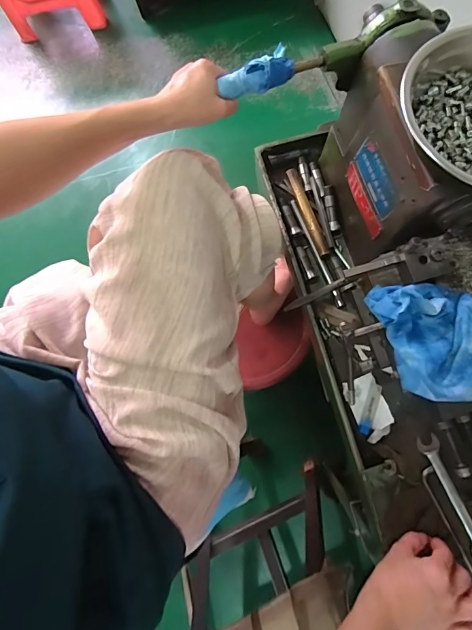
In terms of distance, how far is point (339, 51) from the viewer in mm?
403

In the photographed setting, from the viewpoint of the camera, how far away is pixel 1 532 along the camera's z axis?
0.239 meters

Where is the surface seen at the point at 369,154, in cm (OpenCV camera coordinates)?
(17.1, -20.5, 44.5)

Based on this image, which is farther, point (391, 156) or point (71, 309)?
point (71, 309)

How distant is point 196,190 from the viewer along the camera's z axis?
41.4 cm

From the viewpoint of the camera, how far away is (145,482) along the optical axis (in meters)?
0.395

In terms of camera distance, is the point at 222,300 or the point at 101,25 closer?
the point at 222,300

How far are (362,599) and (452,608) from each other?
0.313 ft

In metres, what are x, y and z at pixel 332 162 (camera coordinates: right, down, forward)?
(0.168, -0.267, 0.619)

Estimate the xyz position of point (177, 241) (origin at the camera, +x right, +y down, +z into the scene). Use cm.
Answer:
(-5.8, -7.8, 39.5)

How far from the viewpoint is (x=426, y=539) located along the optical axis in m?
0.486

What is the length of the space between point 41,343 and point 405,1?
21.74 inches

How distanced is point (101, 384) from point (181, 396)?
0.255 ft

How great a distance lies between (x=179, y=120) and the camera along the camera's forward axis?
394mm

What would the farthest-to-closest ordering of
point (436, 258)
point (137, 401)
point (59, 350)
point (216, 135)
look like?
point (216, 135) → point (59, 350) → point (137, 401) → point (436, 258)

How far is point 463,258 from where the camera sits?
0.405m

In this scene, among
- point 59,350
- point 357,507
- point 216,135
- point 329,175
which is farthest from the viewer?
point 216,135

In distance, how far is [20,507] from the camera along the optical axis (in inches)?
10.36

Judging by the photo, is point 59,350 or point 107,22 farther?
point 107,22

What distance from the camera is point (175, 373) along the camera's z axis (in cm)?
40.1

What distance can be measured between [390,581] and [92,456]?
325mm

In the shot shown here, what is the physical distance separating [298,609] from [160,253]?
1.555 ft

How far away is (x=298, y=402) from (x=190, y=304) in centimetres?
93.5
